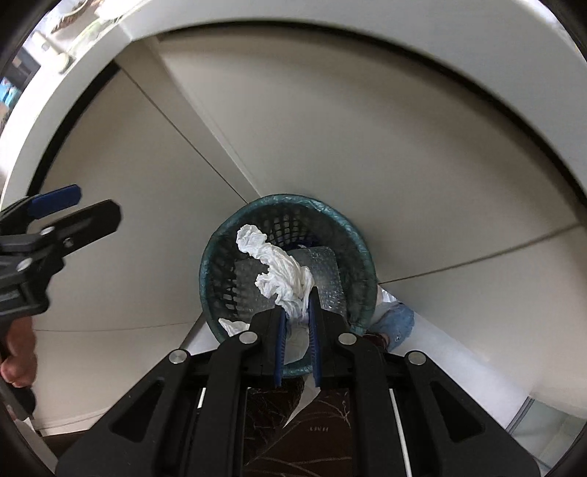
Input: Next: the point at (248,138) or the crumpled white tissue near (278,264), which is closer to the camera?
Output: The crumpled white tissue near (278,264)
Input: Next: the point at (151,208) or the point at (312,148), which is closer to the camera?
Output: The point at (312,148)
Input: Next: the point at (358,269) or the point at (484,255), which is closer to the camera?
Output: The point at (484,255)
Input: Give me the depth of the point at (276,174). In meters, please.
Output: 0.366 m
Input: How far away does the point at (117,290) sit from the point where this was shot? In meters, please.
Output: 0.352 m
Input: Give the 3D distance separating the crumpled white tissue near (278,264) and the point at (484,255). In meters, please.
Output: 0.177 m
